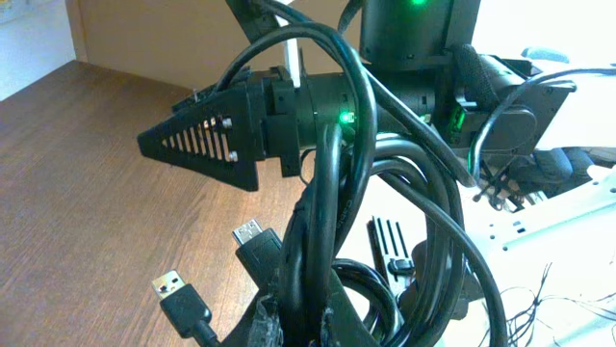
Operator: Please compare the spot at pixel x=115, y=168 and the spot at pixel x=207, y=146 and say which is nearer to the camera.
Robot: the spot at pixel x=207, y=146
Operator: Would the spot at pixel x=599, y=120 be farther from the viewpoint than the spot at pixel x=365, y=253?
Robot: no
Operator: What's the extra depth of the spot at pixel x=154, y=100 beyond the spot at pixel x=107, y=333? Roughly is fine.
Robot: about 15 inches
